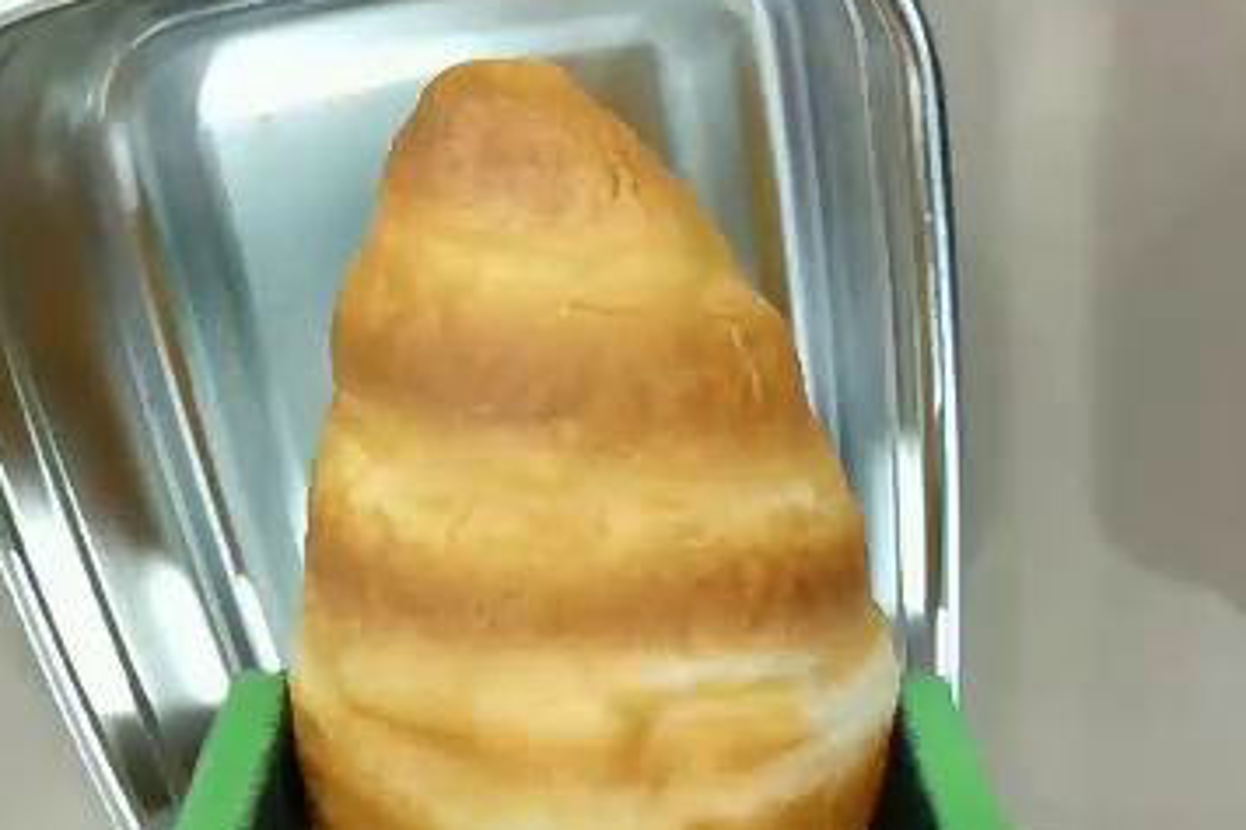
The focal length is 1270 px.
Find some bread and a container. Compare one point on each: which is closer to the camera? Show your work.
Bread: pixel (596, 660), depth: about 10.8 cm
Container: pixel (138, 152), depth: about 19.3 cm
Compare the depths: 10.8 < 19.3
Answer: bread
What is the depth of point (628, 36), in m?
0.186
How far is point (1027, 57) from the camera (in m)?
0.191
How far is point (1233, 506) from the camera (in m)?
0.225
